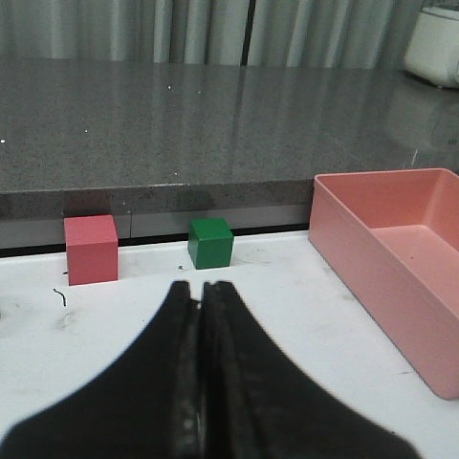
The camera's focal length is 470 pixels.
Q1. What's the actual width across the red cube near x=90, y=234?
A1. 0.056 m

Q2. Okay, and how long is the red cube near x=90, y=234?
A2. 0.082 m

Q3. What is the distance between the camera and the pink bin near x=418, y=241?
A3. 0.734 m

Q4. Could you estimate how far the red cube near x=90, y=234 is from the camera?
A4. 0.563 m

